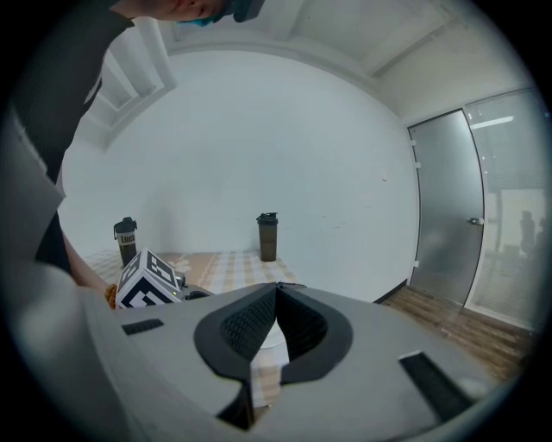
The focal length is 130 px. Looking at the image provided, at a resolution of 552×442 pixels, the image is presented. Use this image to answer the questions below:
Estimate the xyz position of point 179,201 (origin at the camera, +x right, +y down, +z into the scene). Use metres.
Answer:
(-0.538, -0.092, 0.617)

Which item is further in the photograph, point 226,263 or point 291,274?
point 226,263

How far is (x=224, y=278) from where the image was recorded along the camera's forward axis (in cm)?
41.7

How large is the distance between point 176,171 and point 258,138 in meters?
0.511

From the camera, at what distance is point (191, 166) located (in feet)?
2.026

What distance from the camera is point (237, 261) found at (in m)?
0.579

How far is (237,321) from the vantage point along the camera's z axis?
6.0 centimetres

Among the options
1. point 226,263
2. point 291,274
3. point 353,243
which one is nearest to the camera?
point 291,274

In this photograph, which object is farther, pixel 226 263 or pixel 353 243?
pixel 353 243

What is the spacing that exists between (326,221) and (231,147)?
0.770 meters

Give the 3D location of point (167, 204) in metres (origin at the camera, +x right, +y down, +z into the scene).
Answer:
(-0.612, -0.079, 0.598)

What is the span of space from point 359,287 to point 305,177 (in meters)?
1.132

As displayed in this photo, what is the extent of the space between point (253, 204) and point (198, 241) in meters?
0.376

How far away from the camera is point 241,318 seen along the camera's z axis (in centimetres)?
6.3

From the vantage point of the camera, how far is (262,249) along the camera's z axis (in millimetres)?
577

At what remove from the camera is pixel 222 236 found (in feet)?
2.282

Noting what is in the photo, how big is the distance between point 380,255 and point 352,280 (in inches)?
17.30

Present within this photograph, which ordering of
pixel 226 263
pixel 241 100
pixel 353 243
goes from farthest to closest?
pixel 353 243, pixel 241 100, pixel 226 263

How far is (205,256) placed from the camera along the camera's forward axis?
1.994 ft

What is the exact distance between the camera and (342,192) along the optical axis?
2.953 feet

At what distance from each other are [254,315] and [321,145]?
1.008 meters

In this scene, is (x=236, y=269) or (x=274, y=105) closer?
(x=236, y=269)

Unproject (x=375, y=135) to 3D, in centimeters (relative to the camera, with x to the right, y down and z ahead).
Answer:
(101.6, -85.9, 101.3)
